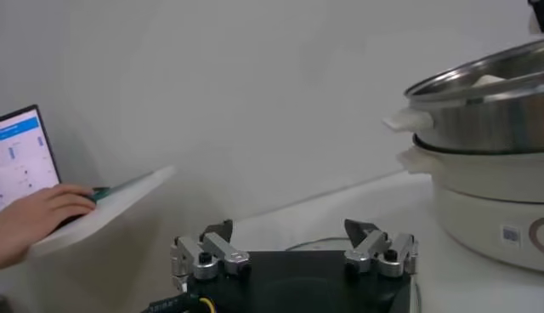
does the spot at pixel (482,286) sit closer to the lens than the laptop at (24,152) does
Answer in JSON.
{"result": true}
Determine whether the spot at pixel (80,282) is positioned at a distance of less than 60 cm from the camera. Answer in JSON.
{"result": false}
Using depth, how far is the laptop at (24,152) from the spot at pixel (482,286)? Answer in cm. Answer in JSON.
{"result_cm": 95.1}
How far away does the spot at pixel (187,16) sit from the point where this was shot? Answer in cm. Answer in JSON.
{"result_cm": 66.4}
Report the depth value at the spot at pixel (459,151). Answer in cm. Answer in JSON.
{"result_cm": 31.6}
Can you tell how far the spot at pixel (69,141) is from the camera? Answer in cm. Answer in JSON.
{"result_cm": 77.1}
